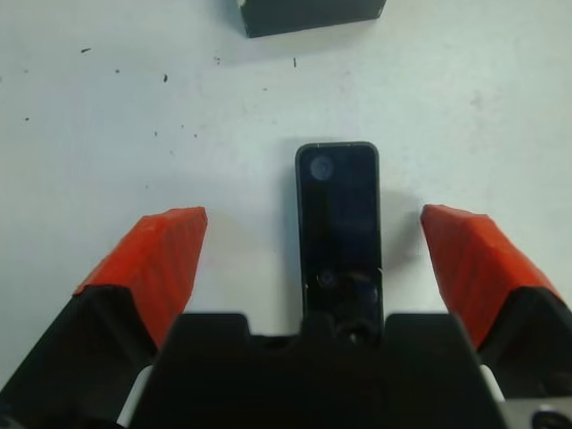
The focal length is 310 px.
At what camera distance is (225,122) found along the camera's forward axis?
0.127m

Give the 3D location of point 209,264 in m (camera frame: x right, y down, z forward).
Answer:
(-0.032, 0.021, 0.130)

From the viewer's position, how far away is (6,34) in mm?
130

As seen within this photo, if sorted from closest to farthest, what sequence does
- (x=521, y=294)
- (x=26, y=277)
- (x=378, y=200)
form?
(x=521, y=294), (x=378, y=200), (x=26, y=277)

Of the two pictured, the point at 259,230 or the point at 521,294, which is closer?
the point at 521,294

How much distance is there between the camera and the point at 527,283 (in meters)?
0.066

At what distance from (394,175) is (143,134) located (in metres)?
0.102

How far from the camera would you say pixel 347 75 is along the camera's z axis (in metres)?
0.123

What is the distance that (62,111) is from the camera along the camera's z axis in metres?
0.131

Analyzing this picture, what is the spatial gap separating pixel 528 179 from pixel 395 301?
73 mm

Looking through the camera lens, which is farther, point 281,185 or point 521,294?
point 281,185

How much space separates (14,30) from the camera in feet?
0.427

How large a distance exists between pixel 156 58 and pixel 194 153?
0.038 meters

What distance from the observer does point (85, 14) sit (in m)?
0.128

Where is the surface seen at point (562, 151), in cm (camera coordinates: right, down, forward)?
(11.1, -2.6, 11.7)

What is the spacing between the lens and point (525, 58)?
0.383 ft

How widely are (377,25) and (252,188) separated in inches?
3.10
